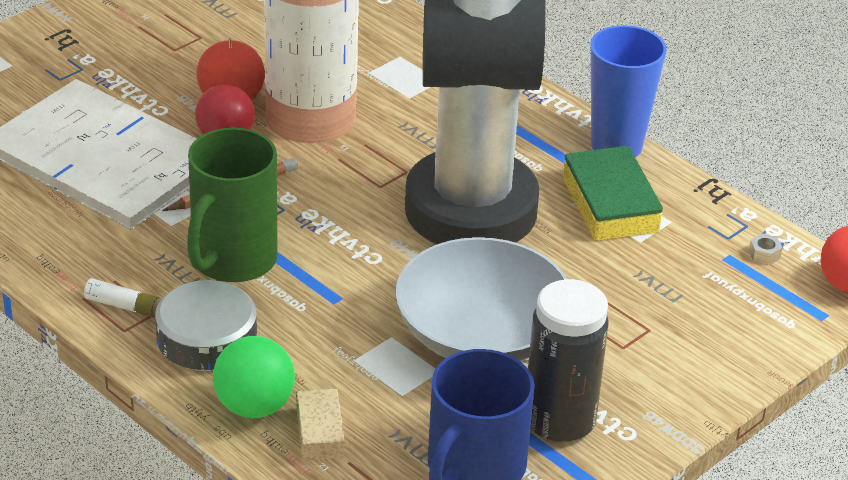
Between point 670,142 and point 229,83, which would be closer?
point 229,83

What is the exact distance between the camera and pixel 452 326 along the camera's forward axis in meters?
1.82

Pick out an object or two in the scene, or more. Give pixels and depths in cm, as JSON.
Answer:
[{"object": "nut", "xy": [765, 249], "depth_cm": 190.2}, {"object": "box", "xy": [320, 424], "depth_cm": 169.6}]

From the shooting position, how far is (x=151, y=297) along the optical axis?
5.943 ft

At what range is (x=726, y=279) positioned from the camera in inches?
74.33

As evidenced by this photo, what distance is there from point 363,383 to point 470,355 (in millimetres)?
128

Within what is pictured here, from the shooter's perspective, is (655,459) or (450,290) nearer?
(655,459)

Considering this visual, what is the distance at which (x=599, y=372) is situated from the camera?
5.522 ft

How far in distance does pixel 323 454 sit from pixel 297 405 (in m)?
0.05

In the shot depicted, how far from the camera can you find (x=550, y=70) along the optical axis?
3.29 metres

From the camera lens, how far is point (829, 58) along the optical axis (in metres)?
3.34

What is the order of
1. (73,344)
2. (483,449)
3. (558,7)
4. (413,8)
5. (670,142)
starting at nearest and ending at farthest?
(483,449)
(73,344)
(413,8)
(670,142)
(558,7)

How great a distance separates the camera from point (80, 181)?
6.364 ft

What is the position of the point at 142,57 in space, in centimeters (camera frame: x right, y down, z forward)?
(-28.4, -18.4, 212.4)

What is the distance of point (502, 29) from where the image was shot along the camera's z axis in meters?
1.78

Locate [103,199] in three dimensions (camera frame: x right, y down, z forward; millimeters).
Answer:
(-292, -37, 1920)

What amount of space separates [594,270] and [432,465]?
0.35 meters

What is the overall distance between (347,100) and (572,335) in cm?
46.6
